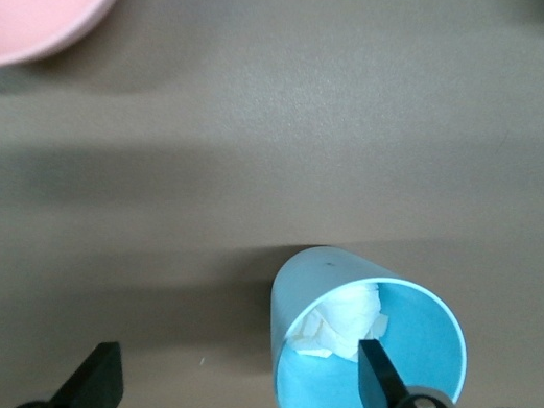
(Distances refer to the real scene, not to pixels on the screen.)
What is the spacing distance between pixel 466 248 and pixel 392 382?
147 millimetres

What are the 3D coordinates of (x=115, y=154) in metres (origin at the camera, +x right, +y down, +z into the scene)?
(-0.080, -0.025, 0.204)

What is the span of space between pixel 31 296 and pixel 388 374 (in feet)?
0.607

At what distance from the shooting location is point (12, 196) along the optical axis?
0.659 ft

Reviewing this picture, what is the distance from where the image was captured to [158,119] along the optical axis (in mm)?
203

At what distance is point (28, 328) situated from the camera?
0.214 meters

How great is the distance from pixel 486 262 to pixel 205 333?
0.171m

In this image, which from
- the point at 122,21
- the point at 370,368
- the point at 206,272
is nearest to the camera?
the point at 370,368

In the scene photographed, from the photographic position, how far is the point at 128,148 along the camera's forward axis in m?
0.204

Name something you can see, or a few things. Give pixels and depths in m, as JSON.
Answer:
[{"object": "cup", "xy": [414, 341], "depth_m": 0.188}]

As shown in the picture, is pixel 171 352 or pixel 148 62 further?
pixel 171 352

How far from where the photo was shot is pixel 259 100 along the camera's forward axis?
0.208m

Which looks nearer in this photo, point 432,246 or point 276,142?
point 276,142

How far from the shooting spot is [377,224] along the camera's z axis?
0.229 m

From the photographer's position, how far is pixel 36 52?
0.467 ft

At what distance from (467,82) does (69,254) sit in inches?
9.18

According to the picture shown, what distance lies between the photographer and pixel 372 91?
0.706 ft

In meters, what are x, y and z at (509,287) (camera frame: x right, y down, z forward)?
(0.145, 0.051, 0.248)
